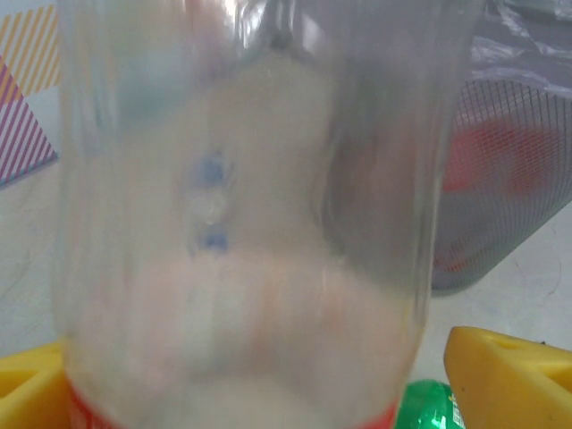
<question>For this frame, decide whether the end effector is aligned with the red-labelled bottle @ (x=241, y=223) to within 0.043 meters.
1) Yes
2) No</question>
<answer>2</answer>
<question>Along the direction of approach, how far does the red-labelled bottle @ (x=241, y=223) lie ahead of the tips?
1) 0.415 meters
2) 0.196 meters
3) 0.878 meters
4) 1.855 meters</question>
<answer>2</answer>
